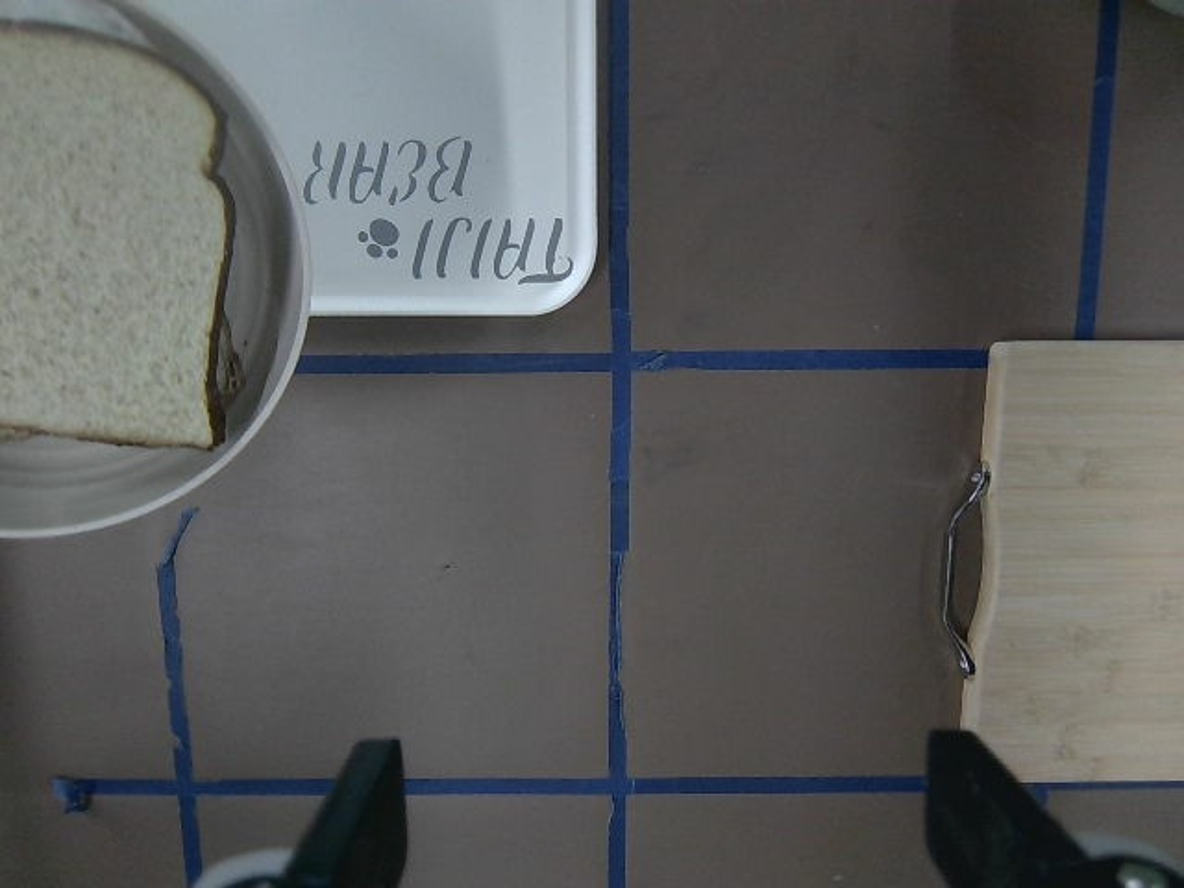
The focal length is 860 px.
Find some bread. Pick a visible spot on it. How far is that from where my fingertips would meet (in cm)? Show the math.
Where the fingertips would meet: pixel (659, 753), depth ~ 16.0 cm
Bread: pixel (117, 211), depth ~ 25.7 cm
Forward = object depth - fingertip depth = 25.7 - 16.0 = 9.7 cm
Right of the fingertips ~ -15.5 cm
Down from the fingertips ~ -12.7 cm
Straight-line distance = sqrt(forward**2 + right**2 + down**2) = sqrt(9.7**2 + (-15.5)**2 + (-12.7)**2) = 22.3 cm
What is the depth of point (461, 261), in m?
0.432
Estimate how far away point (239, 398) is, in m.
0.300
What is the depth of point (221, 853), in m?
0.491
